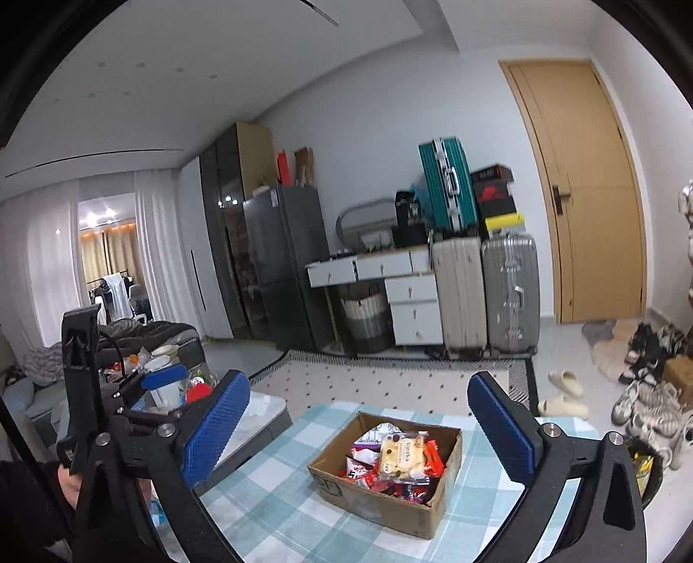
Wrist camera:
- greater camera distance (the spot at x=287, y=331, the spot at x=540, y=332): The spot at x=287, y=331
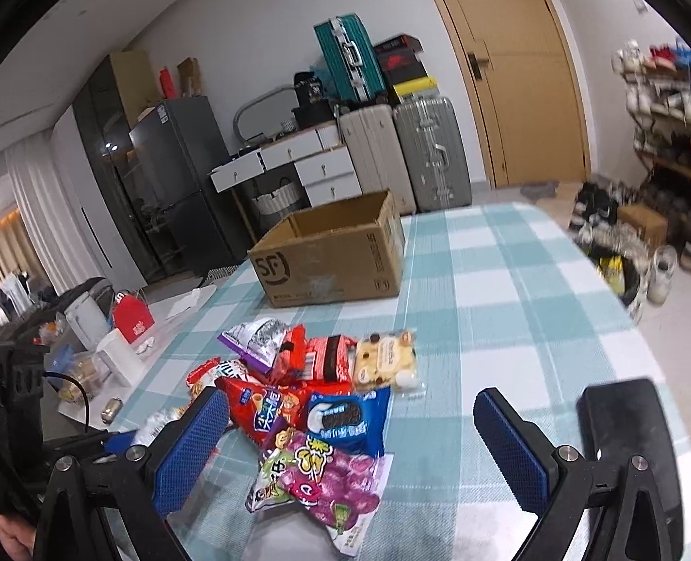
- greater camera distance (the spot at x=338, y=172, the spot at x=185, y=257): The spot at x=185, y=257
